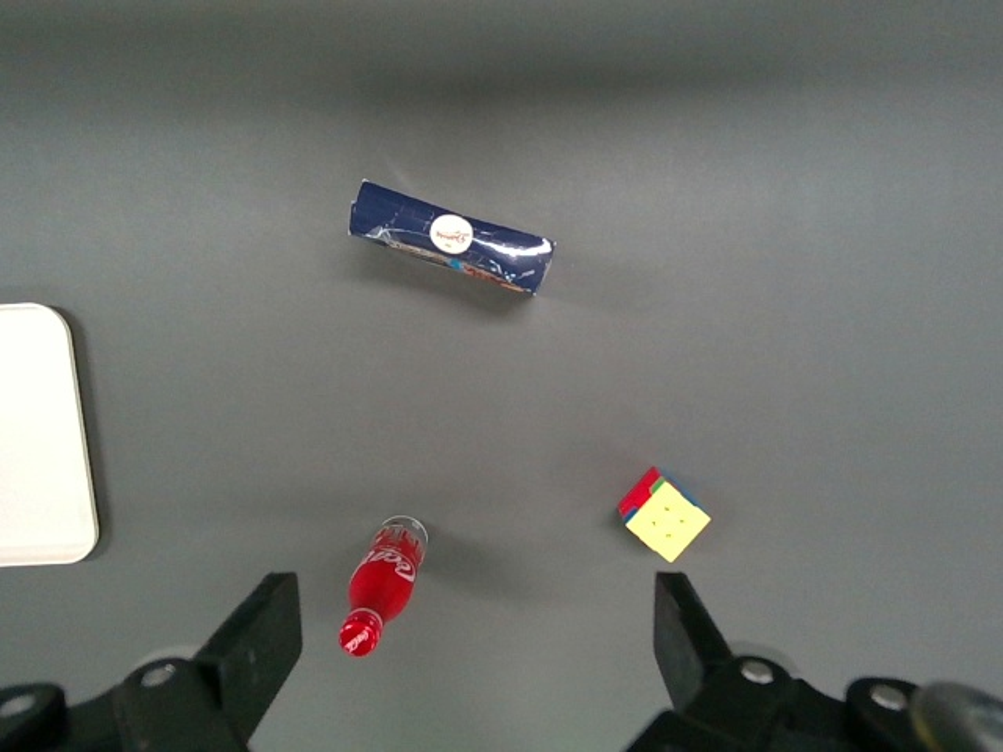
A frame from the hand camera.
The estimated depth of the tray from the camera is 608 millimetres.
Between the blue box and the cube, the greater distance from the camera belongs to the cube.
To fit around the cube, the fingers should spread 75 millimetres.
Measured from the camera, the bottle is 487 millimetres away.
